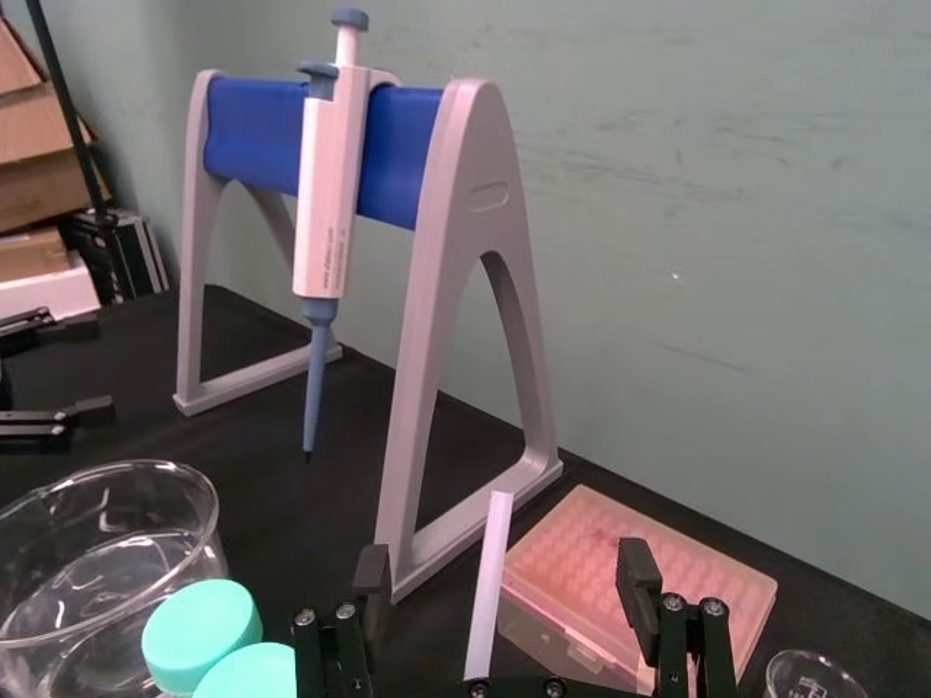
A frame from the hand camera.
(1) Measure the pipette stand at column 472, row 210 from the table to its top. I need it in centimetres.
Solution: 26.5 cm.
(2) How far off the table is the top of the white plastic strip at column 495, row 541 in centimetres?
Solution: 16.9 cm.
